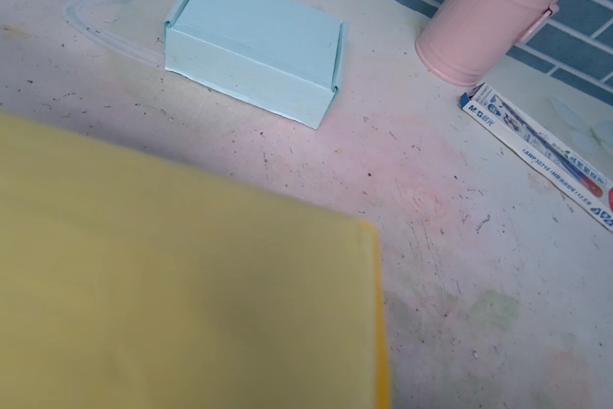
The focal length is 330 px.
Query: tool tip to the light blue box at (253, 44), distance please
Result: 247mm.
Query: tool tip to the pink cup at (492, 11), distance please
Result: 399mm.
